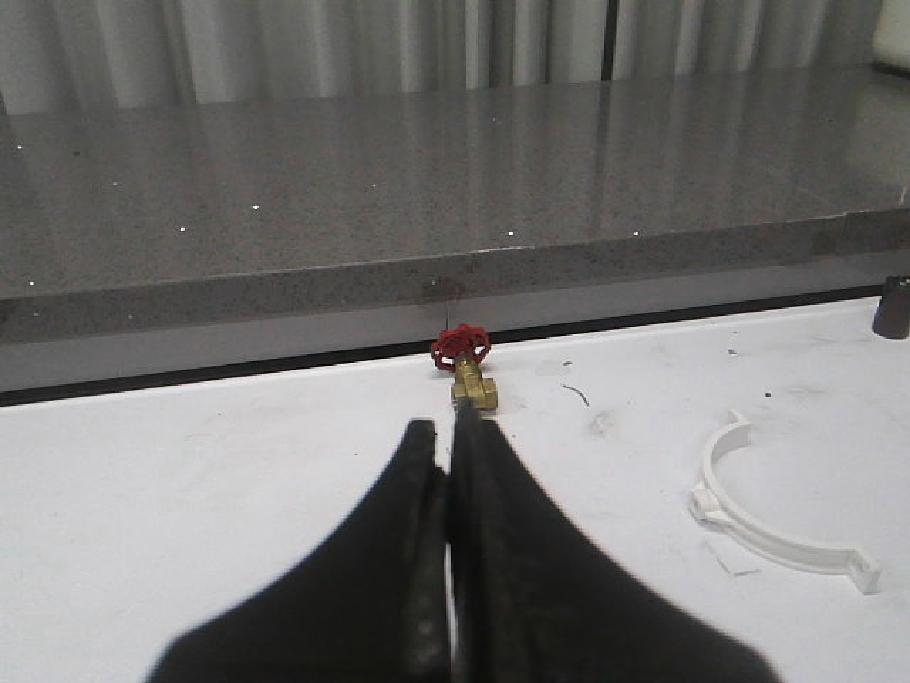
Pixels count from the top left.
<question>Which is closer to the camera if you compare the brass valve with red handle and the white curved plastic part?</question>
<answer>the white curved plastic part</answer>
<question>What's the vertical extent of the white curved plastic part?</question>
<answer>17 millimeters</answer>
